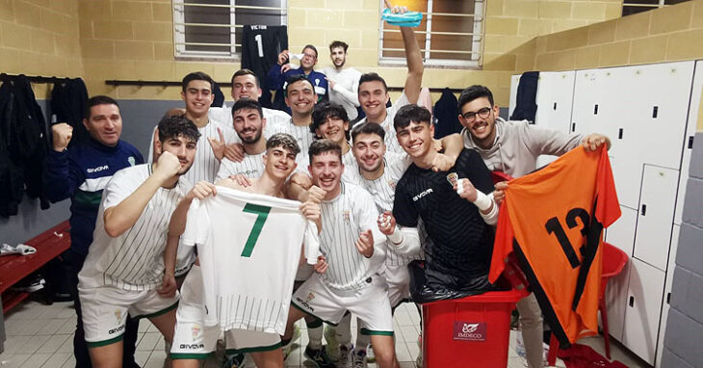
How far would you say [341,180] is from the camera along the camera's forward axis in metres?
2.66

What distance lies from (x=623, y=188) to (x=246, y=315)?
2851mm

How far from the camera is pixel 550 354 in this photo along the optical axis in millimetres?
3086

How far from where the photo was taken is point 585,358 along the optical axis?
129 inches

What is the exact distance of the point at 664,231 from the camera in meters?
3.10

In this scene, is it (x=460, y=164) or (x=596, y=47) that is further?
(x=596, y=47)

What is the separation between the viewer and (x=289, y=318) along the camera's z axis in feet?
8.95

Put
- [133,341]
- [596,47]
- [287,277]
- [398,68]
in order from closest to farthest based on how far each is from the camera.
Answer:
1. [287,277]
2. [133,341]
3. [596,47]
4. [398,68]

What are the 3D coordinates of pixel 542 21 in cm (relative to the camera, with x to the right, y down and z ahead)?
(238, -202, 584)

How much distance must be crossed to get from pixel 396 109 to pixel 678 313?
2252mm

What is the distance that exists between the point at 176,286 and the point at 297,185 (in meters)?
0.91

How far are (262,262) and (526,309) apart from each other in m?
1.59

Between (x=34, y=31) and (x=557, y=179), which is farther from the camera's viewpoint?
(x=34, y=31)

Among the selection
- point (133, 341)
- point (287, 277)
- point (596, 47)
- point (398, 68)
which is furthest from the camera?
point (398, 68)

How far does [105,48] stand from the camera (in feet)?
18.3

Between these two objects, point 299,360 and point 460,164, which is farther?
point 299,360

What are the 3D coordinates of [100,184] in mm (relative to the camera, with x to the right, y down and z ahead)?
(-1491, 3, 2783)

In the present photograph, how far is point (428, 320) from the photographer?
7.80 feet

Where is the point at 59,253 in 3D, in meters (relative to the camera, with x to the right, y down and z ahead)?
(-2.58, 0.62, 4.13)

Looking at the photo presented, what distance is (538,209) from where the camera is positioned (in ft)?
7.80

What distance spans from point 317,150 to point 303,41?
11.7 feet

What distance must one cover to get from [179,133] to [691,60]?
311 cm

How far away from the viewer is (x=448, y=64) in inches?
236
